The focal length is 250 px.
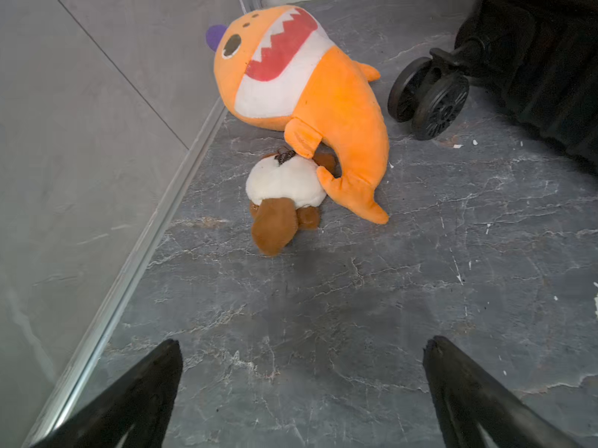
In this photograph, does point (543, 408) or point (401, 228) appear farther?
point (401, 228)

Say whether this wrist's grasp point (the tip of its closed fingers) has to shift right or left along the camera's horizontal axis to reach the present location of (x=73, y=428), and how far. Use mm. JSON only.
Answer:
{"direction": "left", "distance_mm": 49}

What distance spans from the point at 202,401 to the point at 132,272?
15.4 centimetres

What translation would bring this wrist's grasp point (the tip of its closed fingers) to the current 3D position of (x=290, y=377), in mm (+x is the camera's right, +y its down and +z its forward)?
(-8, 53, 83)

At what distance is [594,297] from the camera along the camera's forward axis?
0.152 meters

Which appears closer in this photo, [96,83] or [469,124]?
[469,124]

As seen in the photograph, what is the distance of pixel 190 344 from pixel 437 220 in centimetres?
22.0

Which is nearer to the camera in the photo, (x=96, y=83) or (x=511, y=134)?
(x=511, y=134)

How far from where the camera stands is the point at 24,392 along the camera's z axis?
0.249m

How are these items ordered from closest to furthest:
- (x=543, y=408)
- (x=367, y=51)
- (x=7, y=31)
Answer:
(x=543, y=408), (x=7, y=31), (x=367, y=51)

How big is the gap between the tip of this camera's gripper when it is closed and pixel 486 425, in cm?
5.6

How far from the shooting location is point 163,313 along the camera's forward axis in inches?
8.99

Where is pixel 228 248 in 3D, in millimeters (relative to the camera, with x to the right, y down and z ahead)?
(-66, 21, 239)

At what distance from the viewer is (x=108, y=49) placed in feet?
0.880

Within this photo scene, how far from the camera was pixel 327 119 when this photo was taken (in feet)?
0.690

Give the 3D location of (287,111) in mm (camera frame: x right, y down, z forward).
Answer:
(-10, -95, 223)

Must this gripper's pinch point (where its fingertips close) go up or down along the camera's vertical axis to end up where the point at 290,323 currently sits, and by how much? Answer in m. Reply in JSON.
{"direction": "down", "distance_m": 0.024}

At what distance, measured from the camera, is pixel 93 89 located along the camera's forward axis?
26.3 centimetres

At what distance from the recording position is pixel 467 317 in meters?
0.166

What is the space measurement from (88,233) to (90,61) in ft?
0.556

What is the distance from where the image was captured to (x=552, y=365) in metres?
0.145

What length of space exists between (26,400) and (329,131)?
372mm

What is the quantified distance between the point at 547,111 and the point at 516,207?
64 mm

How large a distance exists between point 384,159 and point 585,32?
0.120 meters

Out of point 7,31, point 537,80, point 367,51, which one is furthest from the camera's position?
point 367,51

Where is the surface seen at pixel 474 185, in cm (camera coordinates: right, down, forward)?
(14.3, -3.0, 20.1)

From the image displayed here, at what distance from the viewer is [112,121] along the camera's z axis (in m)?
0.285
